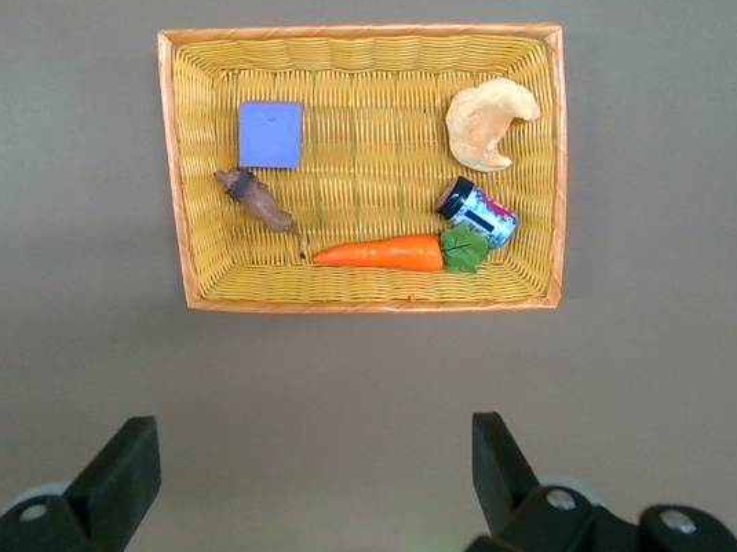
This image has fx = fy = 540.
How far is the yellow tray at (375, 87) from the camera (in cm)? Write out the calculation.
Real size ≈ 39.4 cm
Edges: (170, 173), (566, 165)
Size in the image = √((566 − 170)² + (173 − 165)²) = 396 px
Distance = focal length × real size / size in the image = 540 × 39.4 / 396 = 53.7 cm
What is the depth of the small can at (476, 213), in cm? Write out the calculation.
Real size ≈ 8.2 cm
Edges: (445, 190), (508, 236)
Size in the image = √((508 − 445)² + (236 − 190)²) = 78 px
Distance = focal length × real size / size in the image = 540 × 8.2 / 78 = 56.8 cm
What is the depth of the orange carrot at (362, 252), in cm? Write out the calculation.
Real size ≈ 13.3 cm
Edges: (320, 252), (441, 252)
Size in the image = 441 − 320 = 121 px
Distance = focal length × real size / size in the image = 540 × 13.3 / 121 = 59.4 cm
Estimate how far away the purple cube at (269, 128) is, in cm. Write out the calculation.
Real size ≈ 6.4 cm
Edges: (269, 167), (270, 102)
Size in the image = √((270 − 269)² + (167 − 102)²) = 65 px
Distance = focal length × real size / size in the image = 540 × 6.4 / 65 = 53.2 cm
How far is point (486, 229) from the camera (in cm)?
55.8
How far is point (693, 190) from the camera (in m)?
0.586
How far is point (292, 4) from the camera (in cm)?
56.7
